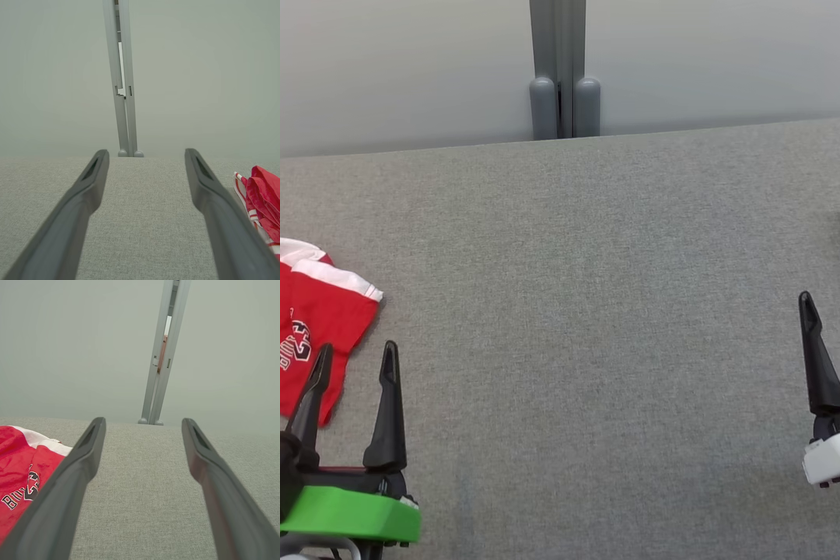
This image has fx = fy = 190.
Which lies at the greater depth: the point at (171,544) or the point at (45,464)?
Answer:
the point at (45,464)
How far back from the lens is the point at (9,462) (inches)? A rough figure will do.
Answer:
around 11in
In this picture, how far from the camera is the point at (254,376) (inches)? A rough figure will do.
Answer:
around 31in
Give me the range from the camera to the point at (80,540). (Unit: inches) A rough figure will do.
Answer:
around 8in
What depth does the camera see the point at (192,333) at (inches)? A rough figure will do.
Answer:
around 27in
Estimate the real-world distance between the point at (171,544) and the point at (80,540). (Unit: inches) A rough figure will do.
Answer:
around 4in
